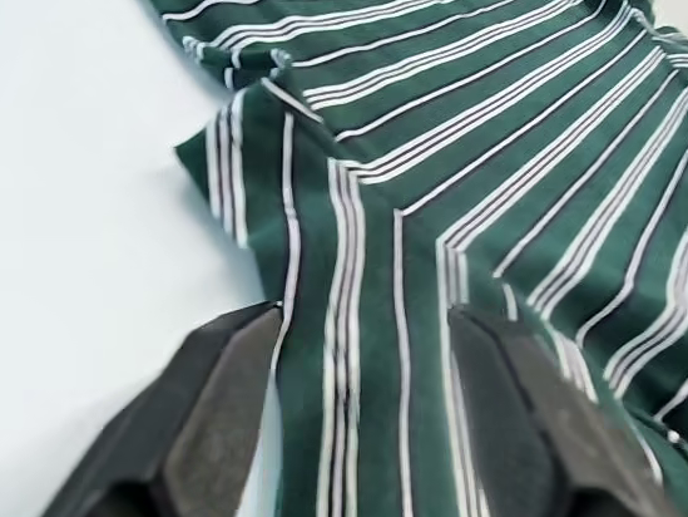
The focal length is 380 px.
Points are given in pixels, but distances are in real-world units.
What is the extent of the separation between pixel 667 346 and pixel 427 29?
0.188 meters

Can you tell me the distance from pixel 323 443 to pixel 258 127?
9.6 centimetres

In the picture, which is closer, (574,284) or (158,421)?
(158,421)

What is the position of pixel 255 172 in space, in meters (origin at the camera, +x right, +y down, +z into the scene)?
(-0.028, -0.027, 0.121)

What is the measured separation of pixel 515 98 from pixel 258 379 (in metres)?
0.194

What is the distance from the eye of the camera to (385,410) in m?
0.101

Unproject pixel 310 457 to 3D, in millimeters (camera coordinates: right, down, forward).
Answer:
(-8, 50, 93)

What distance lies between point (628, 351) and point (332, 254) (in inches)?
4.47

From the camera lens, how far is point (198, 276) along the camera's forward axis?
0.112 meters

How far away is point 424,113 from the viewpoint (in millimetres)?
173

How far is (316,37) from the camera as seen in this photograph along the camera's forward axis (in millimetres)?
177

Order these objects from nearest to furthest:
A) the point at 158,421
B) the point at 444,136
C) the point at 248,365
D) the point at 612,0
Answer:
the point at 158,421 → the point at 248,365 → the point at 444,136 → the point at 612,0

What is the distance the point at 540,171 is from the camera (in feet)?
0.575

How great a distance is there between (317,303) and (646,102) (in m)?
0.267

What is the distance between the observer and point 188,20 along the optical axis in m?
0.156

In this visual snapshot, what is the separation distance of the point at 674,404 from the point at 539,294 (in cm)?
5.7

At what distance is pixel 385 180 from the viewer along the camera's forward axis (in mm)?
145

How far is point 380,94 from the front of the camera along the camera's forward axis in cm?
17.0

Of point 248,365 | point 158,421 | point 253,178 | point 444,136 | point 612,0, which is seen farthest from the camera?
point 612,0

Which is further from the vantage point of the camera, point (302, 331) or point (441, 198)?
point (441, 198)

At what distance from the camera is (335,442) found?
0.094 meters

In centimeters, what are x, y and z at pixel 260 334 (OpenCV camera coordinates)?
(-1.9, 1.7, 8.5)
